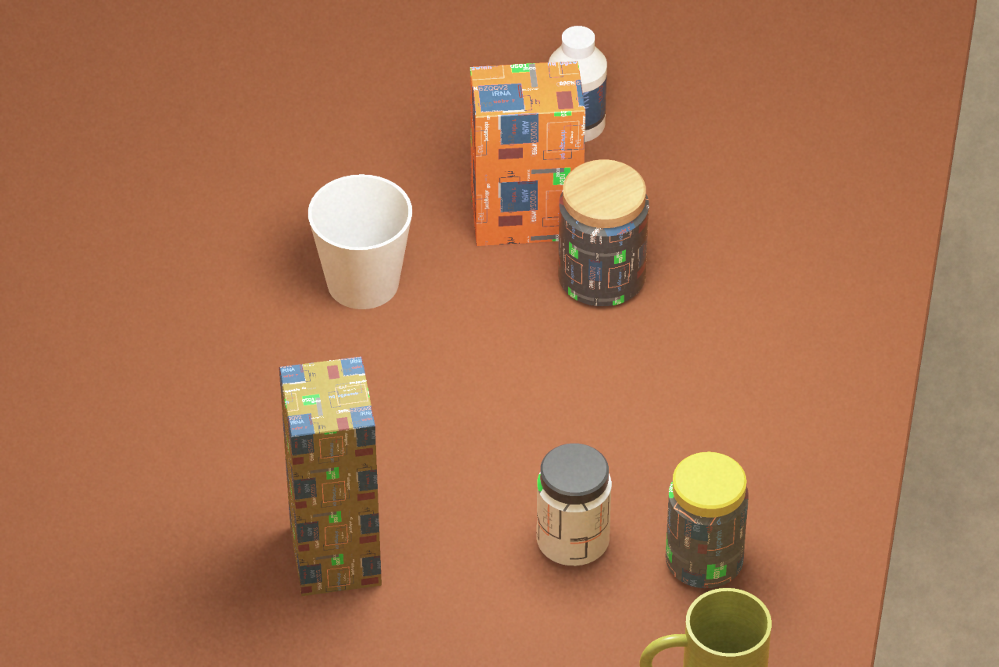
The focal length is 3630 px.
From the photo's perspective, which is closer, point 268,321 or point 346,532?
point 346,532

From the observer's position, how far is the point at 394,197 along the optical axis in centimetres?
319.0

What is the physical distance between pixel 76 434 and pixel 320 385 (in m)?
0.326

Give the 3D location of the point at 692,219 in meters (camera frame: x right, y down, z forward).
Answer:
(0.175, -0.103, 3.283)

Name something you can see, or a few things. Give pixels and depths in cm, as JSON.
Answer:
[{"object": "jar", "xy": [706, 520], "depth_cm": 293.3}]

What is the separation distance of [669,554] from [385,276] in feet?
1.250

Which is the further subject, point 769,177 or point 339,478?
point 769,177

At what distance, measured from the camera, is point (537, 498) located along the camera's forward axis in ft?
9.802

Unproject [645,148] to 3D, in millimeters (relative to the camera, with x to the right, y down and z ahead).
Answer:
(134, -170, 3342)

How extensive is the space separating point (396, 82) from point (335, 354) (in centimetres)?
34.4

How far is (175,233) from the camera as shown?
3.272 metres

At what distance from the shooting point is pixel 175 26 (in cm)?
345.1

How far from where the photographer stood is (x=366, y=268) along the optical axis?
3157mm

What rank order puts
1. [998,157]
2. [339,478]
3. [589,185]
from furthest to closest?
1. [998,157]
2. [589,185]
3. [339,478]

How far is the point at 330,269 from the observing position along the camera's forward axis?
317.7 centimetres

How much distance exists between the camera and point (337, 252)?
10.314 feet

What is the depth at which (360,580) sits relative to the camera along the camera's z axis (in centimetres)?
299.4

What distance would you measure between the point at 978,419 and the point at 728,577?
4.680 feet
